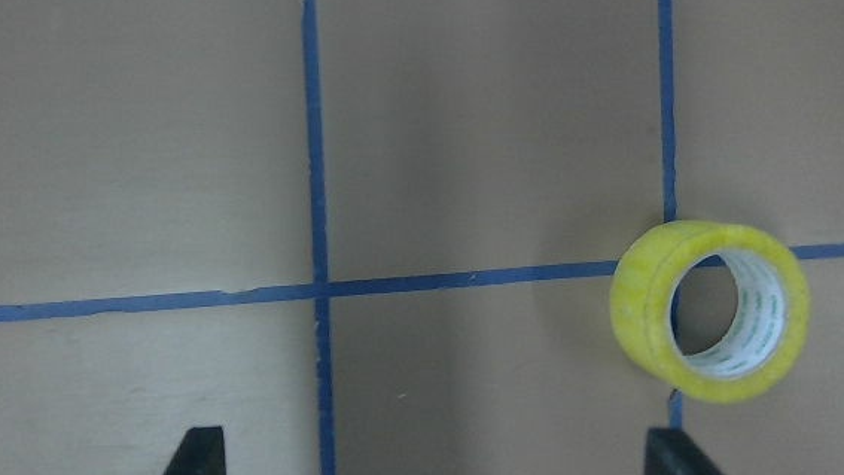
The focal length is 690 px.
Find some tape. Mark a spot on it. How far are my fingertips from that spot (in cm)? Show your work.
Where the fingertips would meet: pixel (429, 443), depth ≈ 16.0 cm
Tape: pixel (761, 346), depth ≈ 44.7 cm
Forward = object depth − fingertip depth = 44.7 − 16.0 = 28.7 cm
Right of the fingertips ≈ 23.7 cm
Down from the fingertips ≈ 4.2 cm
Straight-line distance = √(forward² + right² + down²) = √(28.7² + 23.7² + 4.2²) = 37.5 cm
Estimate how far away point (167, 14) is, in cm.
44.1
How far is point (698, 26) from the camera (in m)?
0.473
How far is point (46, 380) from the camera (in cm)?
44.2
